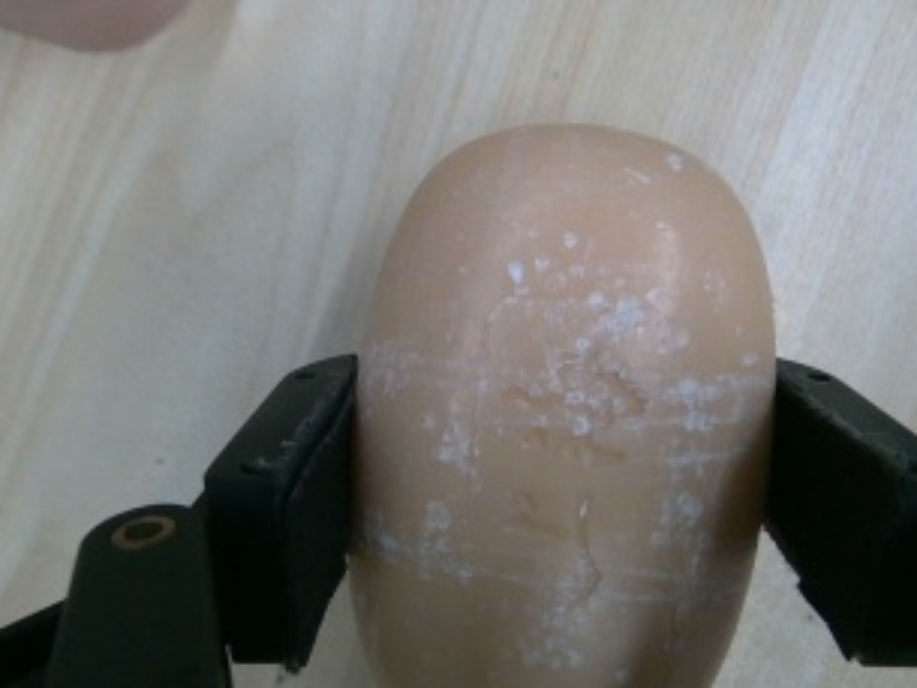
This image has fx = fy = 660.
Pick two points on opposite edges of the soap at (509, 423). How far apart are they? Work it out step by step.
Actual size ≈ 5.1 cm
Opposite edges: (359, 417), (768, 435)
Size in pixels = sqrt((768 - 359)^2 + (435 - 417)^2) = 409 px
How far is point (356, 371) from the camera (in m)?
0.091
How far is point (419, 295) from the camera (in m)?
0.078
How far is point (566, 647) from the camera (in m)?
0.074
